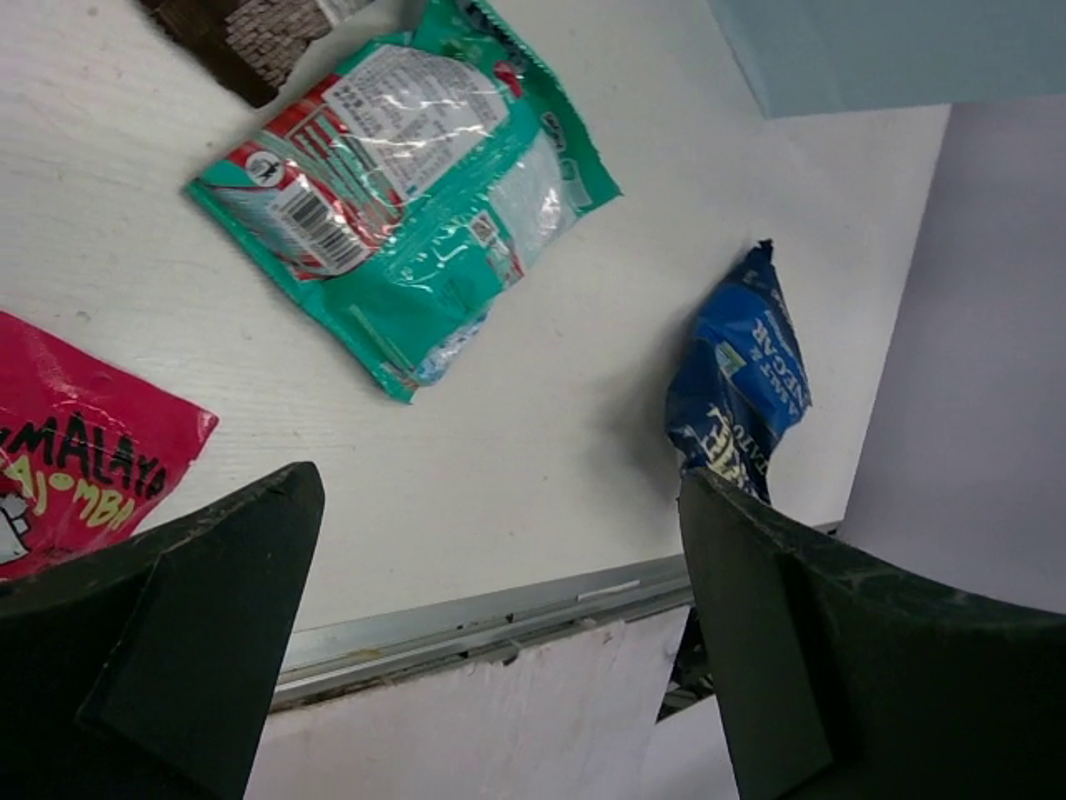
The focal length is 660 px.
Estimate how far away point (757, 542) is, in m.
0.099
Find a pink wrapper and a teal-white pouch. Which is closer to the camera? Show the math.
Pink wrapper: at (69, 484), depth ≈ 19.8 cm
Teal-white pouch: at (407, 200), depth ≈ 25.5 cm
Compare the depths: 19.8 < 25.5
Closer to the camera: pink wrapper
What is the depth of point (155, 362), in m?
0.233
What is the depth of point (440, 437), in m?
0.330
